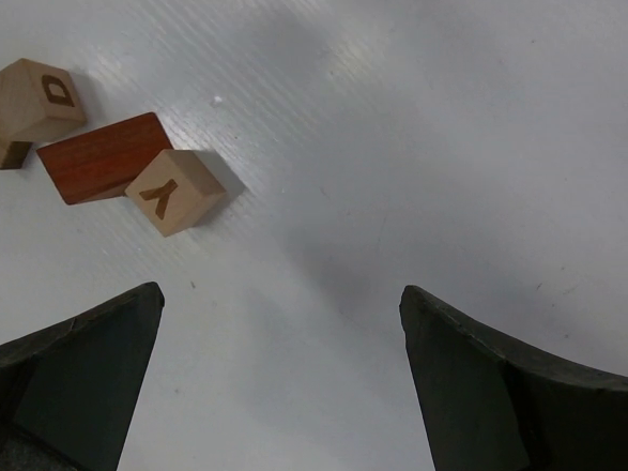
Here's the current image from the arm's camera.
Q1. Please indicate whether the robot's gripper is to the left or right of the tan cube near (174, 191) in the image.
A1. Right

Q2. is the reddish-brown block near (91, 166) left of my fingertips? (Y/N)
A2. Y

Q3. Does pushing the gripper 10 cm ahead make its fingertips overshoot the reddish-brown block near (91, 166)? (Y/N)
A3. Y

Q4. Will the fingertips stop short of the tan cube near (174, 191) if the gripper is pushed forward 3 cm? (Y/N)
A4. Y

